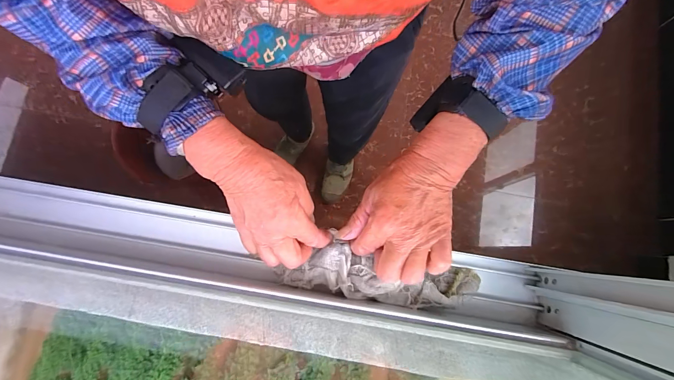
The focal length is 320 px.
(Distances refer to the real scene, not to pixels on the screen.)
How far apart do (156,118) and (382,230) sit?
0.226m

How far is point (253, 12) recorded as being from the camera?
24.6 cm

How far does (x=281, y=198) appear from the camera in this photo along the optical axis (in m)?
0.301

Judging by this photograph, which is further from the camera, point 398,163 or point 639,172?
point 639,172

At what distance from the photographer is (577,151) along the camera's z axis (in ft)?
3.787

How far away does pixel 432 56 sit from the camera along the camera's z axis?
1.262 meters

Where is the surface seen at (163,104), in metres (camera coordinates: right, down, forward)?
(-0.147, -0.072, 0.268)

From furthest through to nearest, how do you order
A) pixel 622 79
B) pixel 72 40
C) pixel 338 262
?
pixel 622 79 → pixel 338 262 → pixel 72 40

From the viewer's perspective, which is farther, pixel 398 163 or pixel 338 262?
pixel 338 262

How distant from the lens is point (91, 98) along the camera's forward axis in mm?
254

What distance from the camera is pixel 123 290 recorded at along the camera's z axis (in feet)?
1.278

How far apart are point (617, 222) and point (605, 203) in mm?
85

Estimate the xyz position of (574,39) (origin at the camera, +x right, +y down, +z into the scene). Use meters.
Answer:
(0.186, -0.118, 0.248)

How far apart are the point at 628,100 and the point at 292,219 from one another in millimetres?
1666

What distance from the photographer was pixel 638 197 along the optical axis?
1.198 metres

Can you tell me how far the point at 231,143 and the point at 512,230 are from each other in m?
1.169

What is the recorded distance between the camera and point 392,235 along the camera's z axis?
0.309m

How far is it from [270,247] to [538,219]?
1.414 m

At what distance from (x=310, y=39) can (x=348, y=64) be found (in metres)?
0.144

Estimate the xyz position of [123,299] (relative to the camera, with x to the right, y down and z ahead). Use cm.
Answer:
(-26.2, 13.4, 38.9)

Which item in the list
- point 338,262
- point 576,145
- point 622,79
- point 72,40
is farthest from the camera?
point 622,79

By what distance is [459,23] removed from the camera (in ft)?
4.148

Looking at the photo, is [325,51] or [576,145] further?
[576,145]
